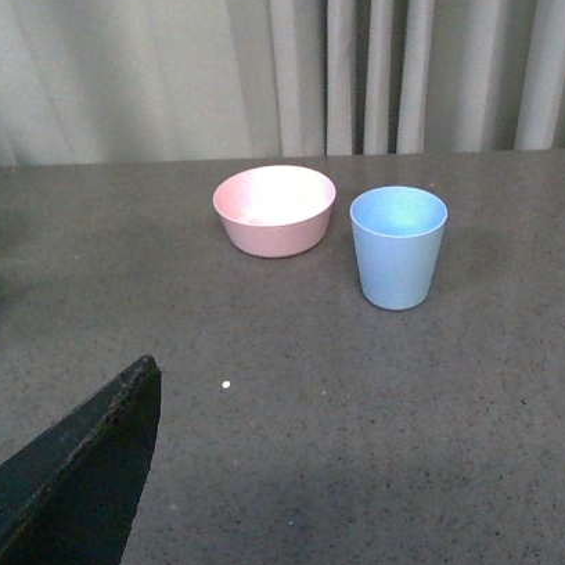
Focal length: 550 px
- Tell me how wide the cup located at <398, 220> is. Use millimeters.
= 66
